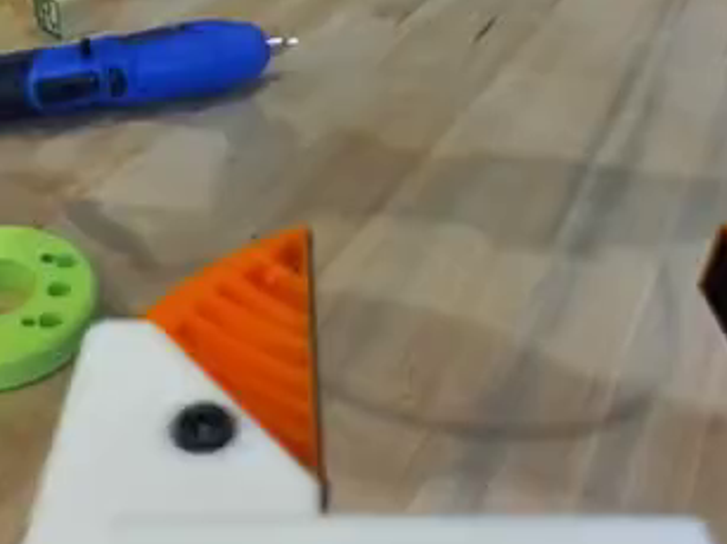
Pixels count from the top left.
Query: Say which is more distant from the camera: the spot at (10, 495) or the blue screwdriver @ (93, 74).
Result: blue screwdriver @ (93, 74)
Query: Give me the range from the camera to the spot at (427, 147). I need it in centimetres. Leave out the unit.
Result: 53.0
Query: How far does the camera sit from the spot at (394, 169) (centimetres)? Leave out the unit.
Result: 50.7
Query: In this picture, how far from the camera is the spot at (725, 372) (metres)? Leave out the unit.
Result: 0.414
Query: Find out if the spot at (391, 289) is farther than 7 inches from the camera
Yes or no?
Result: yes
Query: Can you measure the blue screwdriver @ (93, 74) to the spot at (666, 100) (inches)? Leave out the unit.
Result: 15.5
